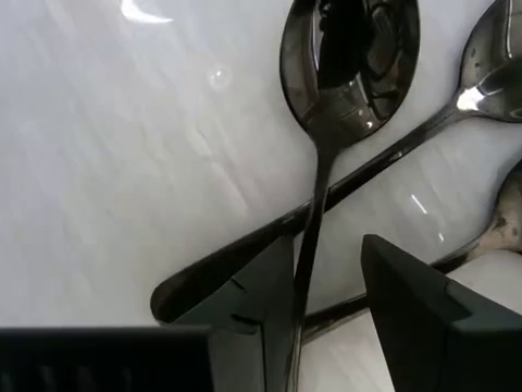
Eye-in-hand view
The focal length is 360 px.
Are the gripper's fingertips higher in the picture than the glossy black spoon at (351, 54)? No.
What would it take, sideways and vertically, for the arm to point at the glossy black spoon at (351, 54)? Move 0.002 m right and 0.057 m up to align with the glossy black spoon at (351, 54).
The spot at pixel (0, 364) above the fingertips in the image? No.
